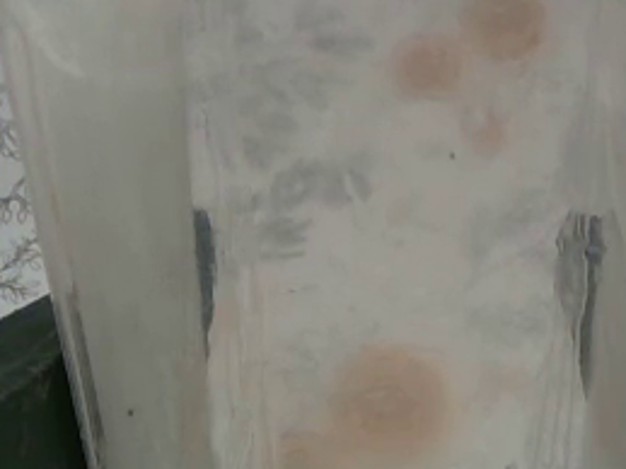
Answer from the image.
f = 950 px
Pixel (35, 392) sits 8.4 centimeters from the camera.
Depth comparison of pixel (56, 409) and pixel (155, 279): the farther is pixel (155, 279).
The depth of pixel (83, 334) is 9.8 centimeters.
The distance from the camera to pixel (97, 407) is 9.6 centimeters.
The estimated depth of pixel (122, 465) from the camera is 10.4 centimeters.
